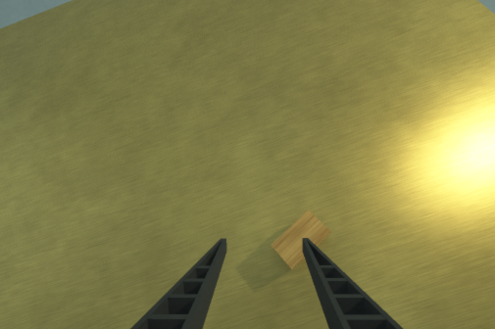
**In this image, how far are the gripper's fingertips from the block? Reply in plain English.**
0.124 m from the fingertips.

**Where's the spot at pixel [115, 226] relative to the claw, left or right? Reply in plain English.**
It's left for the spot at pixel [115, 226].

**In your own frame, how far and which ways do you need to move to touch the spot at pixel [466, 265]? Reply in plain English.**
0.209 m right, 0.070 m down and 0.105 m forward, gripper frame.

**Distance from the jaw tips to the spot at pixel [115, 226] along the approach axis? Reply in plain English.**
Roughly 0.183 m ahead of the tips.

